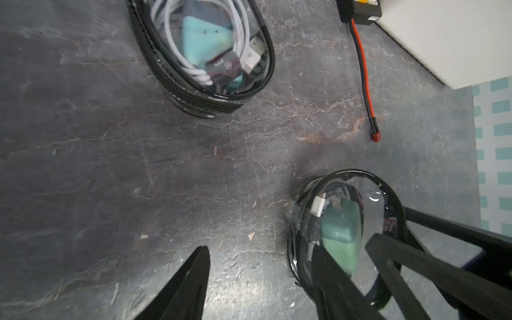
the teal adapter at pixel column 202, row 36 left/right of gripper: Left.
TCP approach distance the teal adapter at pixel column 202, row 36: 71 mm.
